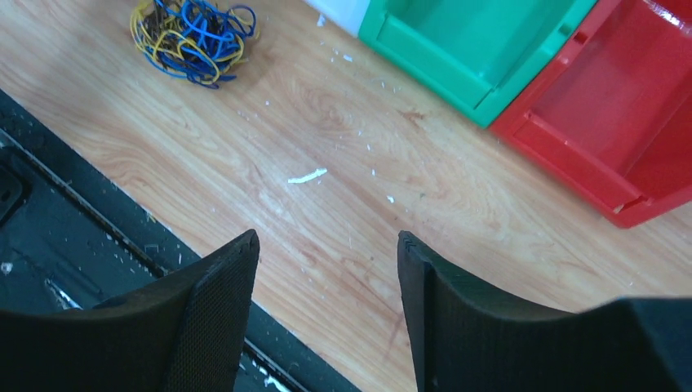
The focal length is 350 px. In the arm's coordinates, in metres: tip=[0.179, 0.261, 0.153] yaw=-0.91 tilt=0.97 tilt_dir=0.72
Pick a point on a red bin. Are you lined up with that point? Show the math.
Red bin: pixel (620, 123)
Going straight down, the gripper lands at: (349, 235)
Error right in the picture ≈ 0.215 m
Error up in the picture ≈ 0.090 m
Picture right, in the arm's axes = (cos(yaw), sin(yaw)) = (cos(-0.91), sin(-0.91)) = (0.614, -0.790)
Picture up, in the arm's axes = (-sin(yaw), cos(yaw)) = (0.790, 0.614)
Move = error right · picture right + error up · picture up = 0.215 · (0.614, -0.790) + 0.090 · (0.790, 0.614) = (0.203, -0.115) m
Target = tip + move = (0.179, 0.261) + (0.203, -0.115) = (0.382, 0.146) m
Length of the move = √(0.203² + (-0.115)²) = 0.233 m
Lined up (within 0.02 m)? 0.233 ≥ 0.02, so no
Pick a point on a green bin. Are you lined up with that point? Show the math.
Green bin: pixel (473, 50)
Going straight down, the gripper lands at: (349, 235)
Error right in the picture ≈ 0.103 m
Error up in the picture ≈ 0.153 m
Picture right, in the arm's axes = (cos(yaw), sin(yaw)) = (cos(-0.91), sin(-0.91)) = (0.614, -0.790)
Picture up, in the arm's axes = (-sin(yaw), cos(yaw)) = (0.790, 0.614)
Move = error right · picture right + error up · picture up = 0.103 · (0.614, -0.790) + 0.153 · (0.790, 0.614) = (0.184, 0.013) m
Target = tip + move = (0.179, 0.261) + (0.184, 0.013) = (0.363, 0.274) m
Length of the move = √(0.184² + 0.013²) = 0.184 m
Lined up (within 0.02 m)? 0.184 ≥ 0.02, so no
